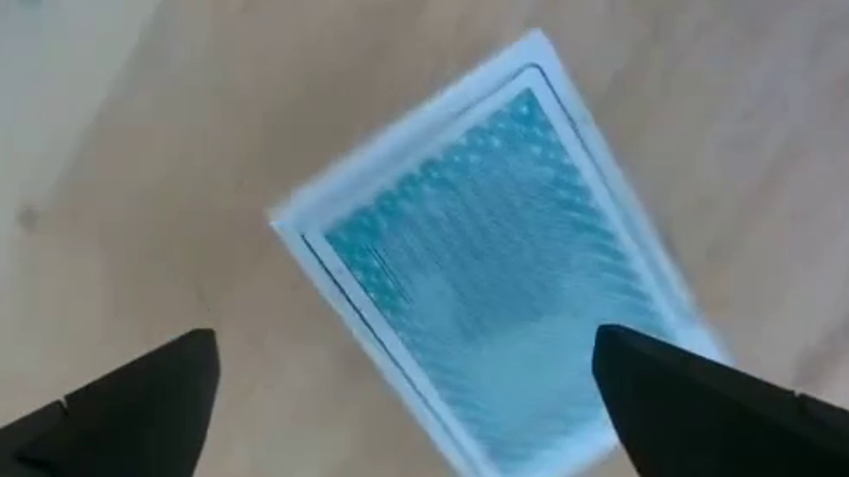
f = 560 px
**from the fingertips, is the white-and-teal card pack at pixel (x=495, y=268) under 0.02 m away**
no

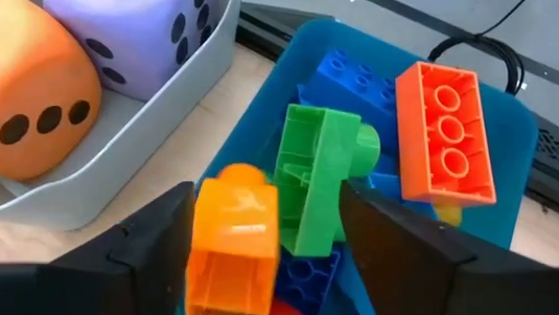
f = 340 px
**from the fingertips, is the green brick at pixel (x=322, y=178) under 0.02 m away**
no

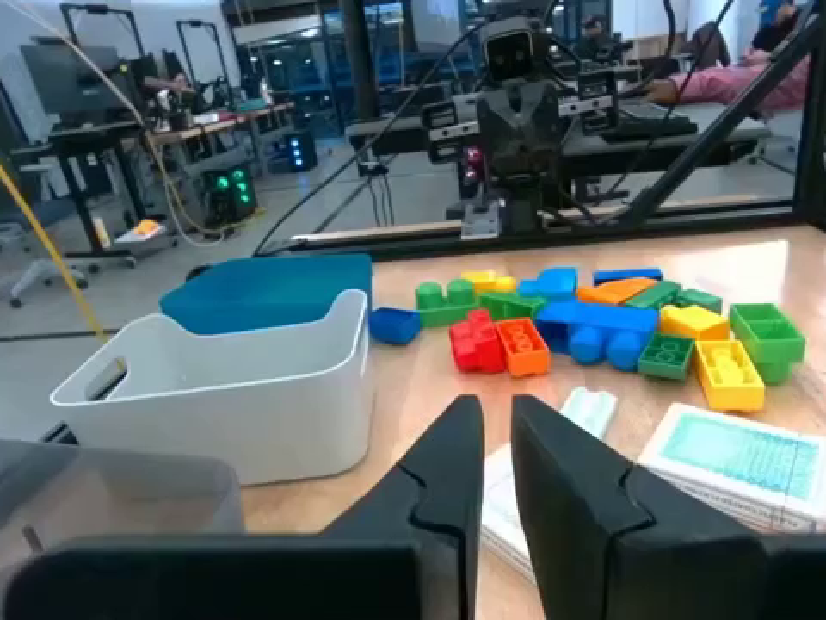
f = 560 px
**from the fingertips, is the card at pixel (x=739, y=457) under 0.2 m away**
no

